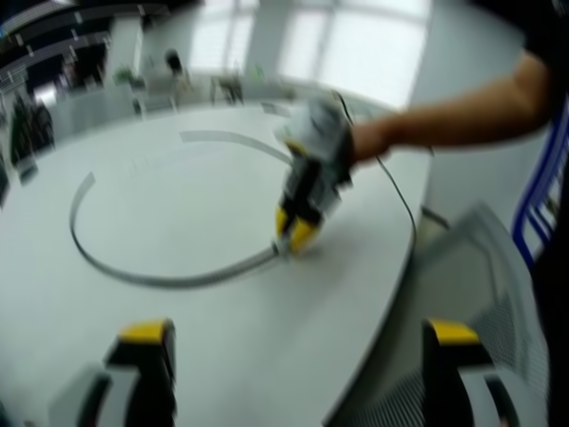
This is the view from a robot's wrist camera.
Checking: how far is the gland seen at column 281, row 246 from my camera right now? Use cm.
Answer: 30.8
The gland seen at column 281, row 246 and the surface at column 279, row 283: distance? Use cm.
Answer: 5.3
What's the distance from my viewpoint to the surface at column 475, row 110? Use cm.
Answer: 19.9
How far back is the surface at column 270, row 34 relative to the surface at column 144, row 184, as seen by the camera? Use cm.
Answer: 213.6
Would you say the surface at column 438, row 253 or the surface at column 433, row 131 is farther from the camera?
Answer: surface at column 438, row 253
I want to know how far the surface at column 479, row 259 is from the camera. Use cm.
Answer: 21.6
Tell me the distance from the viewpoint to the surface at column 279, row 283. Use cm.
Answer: 27.6
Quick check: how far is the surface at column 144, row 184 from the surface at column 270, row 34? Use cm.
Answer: 335.7
